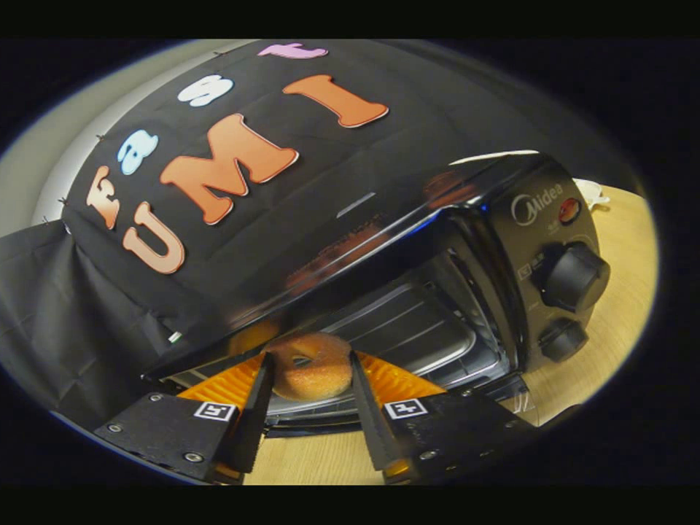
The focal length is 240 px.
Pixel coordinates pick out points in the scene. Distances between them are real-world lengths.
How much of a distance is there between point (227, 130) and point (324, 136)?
284 mm

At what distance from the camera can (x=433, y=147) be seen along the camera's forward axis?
57.3 cm

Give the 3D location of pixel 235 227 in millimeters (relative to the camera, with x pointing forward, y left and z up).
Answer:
(632, 337, 124)

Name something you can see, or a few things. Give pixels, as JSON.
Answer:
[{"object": "light wooden table", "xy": [622, 292]}, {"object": "red lamp", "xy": [569, 209]}, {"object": "lowered door", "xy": [312, 418]}, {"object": "black cloth wall", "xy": [57, 305]}, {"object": "black toaster oven", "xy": [516, 240]}, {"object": "sugared doughnut", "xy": [309, 371]}]

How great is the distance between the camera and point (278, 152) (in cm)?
55.3

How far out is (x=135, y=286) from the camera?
0.68 meters

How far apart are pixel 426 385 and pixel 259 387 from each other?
8.4 cm

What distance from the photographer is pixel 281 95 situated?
1.518 ft

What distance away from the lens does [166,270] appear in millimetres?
664

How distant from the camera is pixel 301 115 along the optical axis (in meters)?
0.51

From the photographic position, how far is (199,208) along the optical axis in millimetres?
594

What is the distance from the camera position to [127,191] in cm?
51.0

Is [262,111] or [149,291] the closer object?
[262,111]

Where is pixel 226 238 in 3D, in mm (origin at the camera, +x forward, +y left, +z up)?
(644, 374, 86)

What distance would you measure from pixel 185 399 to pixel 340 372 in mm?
89

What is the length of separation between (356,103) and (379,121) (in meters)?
0.09

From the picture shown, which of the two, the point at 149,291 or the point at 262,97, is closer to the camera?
the point at 262,97
